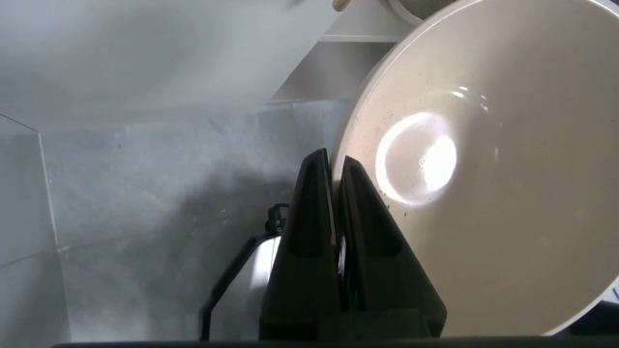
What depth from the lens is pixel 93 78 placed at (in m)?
0.38

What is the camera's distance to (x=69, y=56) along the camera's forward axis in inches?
12.66

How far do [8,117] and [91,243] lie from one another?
12.32 inches

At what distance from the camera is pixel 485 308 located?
162mm

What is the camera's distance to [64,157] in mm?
652

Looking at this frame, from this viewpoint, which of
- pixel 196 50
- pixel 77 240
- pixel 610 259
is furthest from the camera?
pixel 77 240

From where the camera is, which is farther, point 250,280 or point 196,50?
point 250,280

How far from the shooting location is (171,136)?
0.74 m

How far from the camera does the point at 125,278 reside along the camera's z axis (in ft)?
2.24

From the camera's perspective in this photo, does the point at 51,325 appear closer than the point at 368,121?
No

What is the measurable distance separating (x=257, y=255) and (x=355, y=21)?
0.41 m

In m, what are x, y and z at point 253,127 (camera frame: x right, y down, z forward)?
(-0.142, -0.129, 0.819)

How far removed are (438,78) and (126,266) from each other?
0.75 metres

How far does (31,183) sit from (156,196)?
0.22 meters

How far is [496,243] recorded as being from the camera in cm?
17.6

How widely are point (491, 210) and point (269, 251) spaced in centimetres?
43.5

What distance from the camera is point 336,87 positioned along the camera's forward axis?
2.555 feet

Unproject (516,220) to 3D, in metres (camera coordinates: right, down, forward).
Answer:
(0.118, 0.025, 0.175)

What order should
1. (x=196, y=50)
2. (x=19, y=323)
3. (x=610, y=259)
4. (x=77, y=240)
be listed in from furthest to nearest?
(x=77, y=240) → (x=19, y=323) → (x=196, y=50) → (x=610, y=259)

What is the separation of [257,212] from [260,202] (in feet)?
0.09

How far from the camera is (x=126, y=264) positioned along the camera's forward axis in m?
0.68

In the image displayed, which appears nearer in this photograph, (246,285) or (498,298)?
(498,298)

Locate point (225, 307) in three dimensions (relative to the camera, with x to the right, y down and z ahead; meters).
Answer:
(-0.144, 0.229, 0.544)
